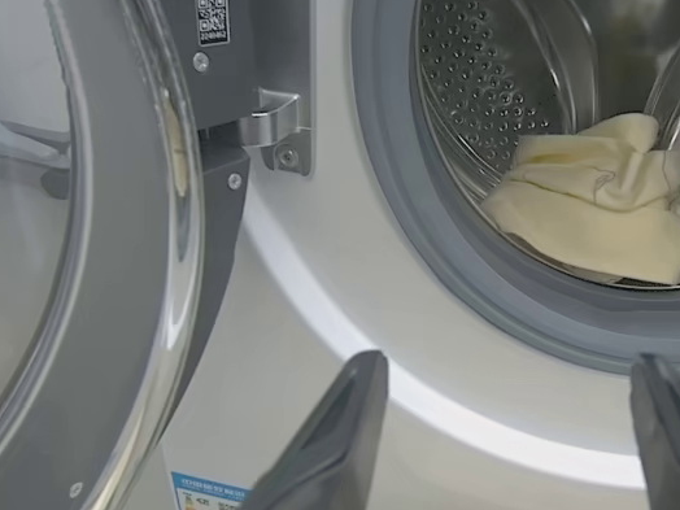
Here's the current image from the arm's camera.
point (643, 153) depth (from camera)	38 centimeters.
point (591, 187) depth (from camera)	38 centimeters.
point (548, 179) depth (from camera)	41 centimeters.
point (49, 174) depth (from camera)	23 centimeters.
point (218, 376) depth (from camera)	44 centimeters.
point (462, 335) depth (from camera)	38 centimeters.
